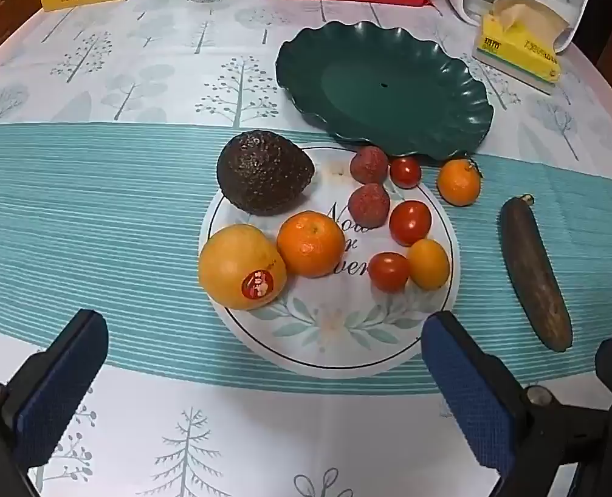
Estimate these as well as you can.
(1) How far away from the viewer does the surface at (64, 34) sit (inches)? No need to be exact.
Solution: 16 in.
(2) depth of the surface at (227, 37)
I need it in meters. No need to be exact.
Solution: 0.42 m.
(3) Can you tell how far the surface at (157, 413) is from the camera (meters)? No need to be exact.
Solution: 0.21 m.
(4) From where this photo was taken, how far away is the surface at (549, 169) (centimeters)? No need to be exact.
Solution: 36 cm.
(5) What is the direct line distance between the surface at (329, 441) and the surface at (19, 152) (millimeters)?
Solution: 392 mm.
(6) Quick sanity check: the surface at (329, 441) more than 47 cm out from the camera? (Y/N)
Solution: N.
